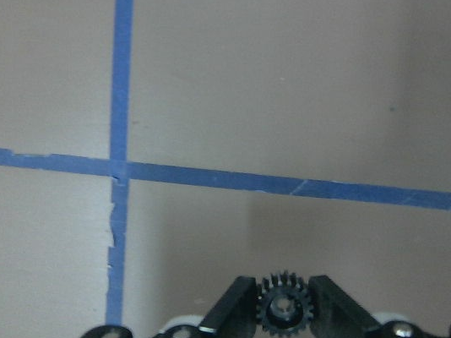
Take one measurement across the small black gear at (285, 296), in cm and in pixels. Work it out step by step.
True size ≈ 2.3 cm
Opposite edges: (285, 271), (285, 335)
Size in pixels = 335 - 271 = 64 px
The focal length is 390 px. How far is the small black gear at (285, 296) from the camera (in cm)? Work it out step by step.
Depth = focal length × true size / size in pixels = 390 × 2.3 / 64 = 14.0 cm
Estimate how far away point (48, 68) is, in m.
0.225
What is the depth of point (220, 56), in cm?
22.1
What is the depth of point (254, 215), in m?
0.229
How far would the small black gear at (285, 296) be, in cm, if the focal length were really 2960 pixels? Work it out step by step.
Depth = focal length × true size / size in pixels = 2960 × 2.3 / 64 = 106.4 cm
